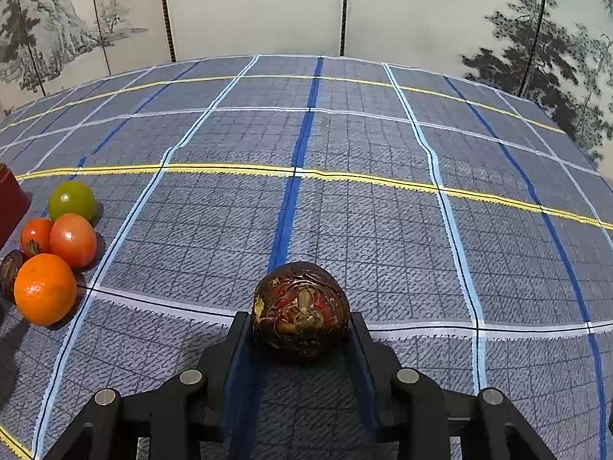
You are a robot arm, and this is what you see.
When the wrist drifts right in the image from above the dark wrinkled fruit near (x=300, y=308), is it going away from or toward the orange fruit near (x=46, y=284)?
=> away from
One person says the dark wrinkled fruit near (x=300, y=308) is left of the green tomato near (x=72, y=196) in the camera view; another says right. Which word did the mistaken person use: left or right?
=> left
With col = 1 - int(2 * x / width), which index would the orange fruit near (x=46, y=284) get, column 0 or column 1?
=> column 1
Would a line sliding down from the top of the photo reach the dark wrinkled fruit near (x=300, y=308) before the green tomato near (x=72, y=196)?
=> no
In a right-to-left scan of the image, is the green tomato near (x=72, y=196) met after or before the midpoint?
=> after
